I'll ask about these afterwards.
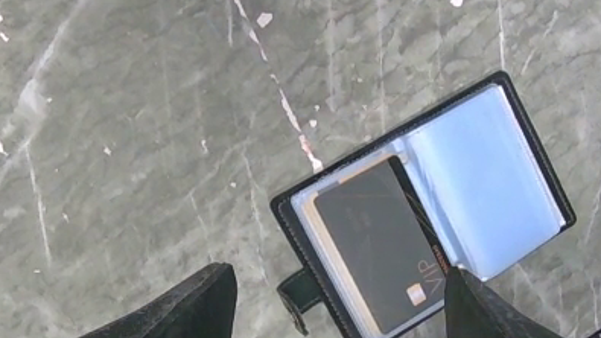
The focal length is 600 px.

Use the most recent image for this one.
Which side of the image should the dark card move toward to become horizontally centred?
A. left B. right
A. left
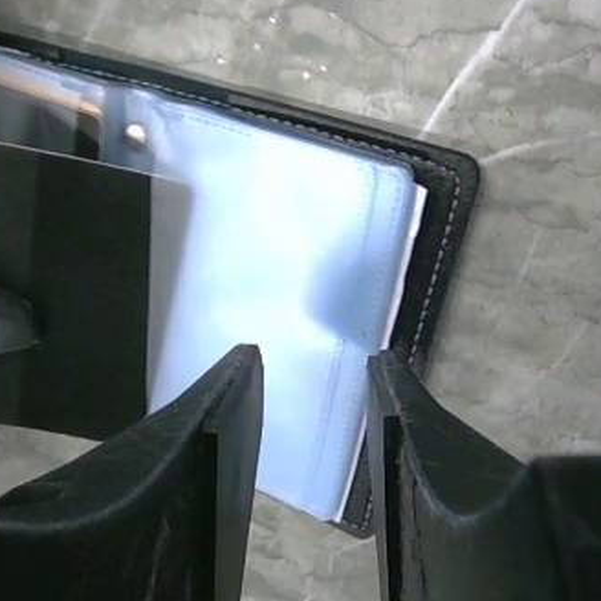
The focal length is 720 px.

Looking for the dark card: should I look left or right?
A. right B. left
B. left
